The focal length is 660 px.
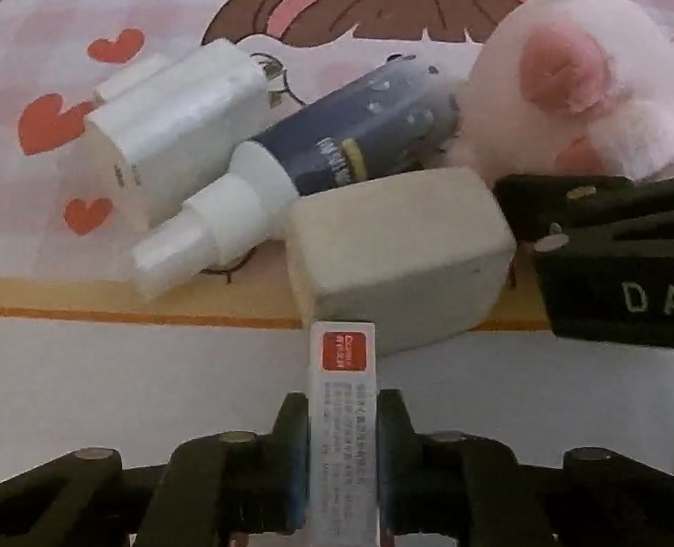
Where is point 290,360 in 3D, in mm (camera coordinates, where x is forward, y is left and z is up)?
(180, 13, -24)

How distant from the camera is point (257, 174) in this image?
177mm

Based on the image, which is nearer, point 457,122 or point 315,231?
point 315,231

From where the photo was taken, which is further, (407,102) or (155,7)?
(155,7)

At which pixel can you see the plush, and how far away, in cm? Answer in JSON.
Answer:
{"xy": [583, 67], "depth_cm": 14.3}

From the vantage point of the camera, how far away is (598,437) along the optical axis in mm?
170

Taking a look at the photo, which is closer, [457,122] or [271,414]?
[271,414]

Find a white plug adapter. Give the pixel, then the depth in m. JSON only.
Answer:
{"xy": [172, 125], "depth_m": 0.172}

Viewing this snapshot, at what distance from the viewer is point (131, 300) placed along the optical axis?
0.619 ft

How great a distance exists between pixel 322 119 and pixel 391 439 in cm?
10.9

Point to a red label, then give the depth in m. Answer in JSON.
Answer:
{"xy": [343, 350], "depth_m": 0.127}

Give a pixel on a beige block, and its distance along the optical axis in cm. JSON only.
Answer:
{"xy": [400, 249], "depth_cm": 15.6}

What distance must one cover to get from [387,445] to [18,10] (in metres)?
0.278

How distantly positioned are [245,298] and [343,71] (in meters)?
0.108

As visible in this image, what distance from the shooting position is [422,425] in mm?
171

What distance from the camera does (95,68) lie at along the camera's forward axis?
24.6cm

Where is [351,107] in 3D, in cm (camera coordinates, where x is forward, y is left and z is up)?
(18.9, -0.4, 4.9)

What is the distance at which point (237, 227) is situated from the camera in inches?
6.98

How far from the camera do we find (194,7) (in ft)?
0.888

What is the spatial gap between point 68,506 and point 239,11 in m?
0.239

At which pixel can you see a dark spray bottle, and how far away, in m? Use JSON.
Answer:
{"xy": [338, 163], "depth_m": 0.183}

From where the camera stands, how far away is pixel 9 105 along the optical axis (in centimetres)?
23.4
